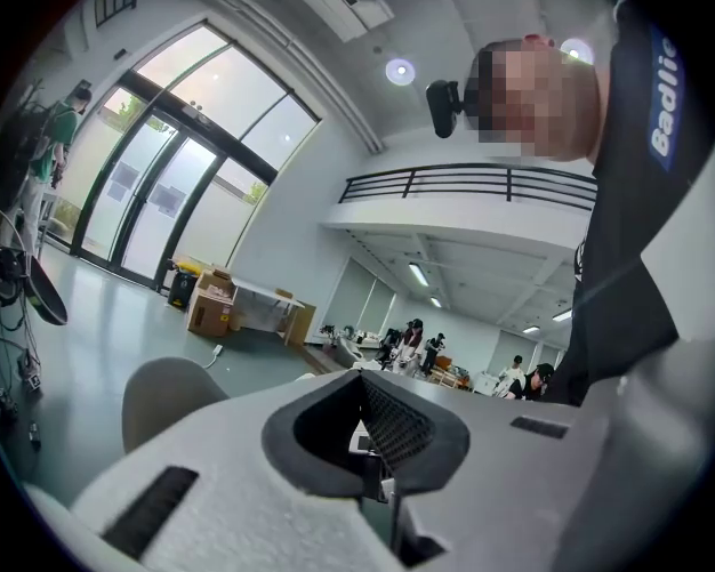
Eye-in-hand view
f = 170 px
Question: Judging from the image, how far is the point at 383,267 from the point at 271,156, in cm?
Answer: Around 422.9 cm.

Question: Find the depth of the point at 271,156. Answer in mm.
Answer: Around 2545 mm.

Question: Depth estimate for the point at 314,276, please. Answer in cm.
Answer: Around 369.5 cm.

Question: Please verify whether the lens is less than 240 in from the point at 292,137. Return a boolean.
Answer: True

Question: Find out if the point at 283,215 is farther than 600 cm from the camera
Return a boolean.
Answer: False

